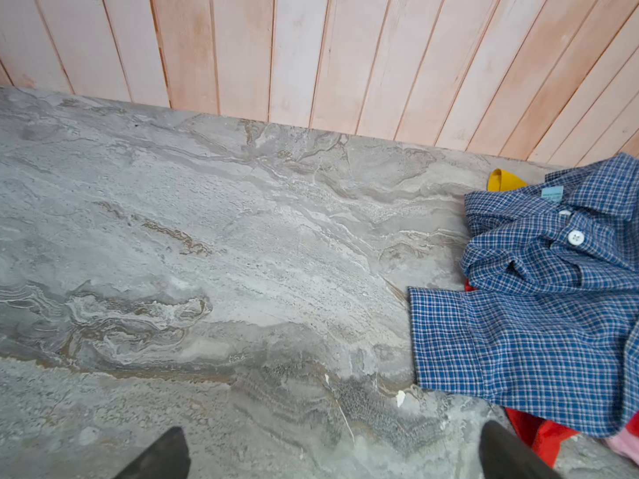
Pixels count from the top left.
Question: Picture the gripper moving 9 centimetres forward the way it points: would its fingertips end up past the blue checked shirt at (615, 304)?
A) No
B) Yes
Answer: A

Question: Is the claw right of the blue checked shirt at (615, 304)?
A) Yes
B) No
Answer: B

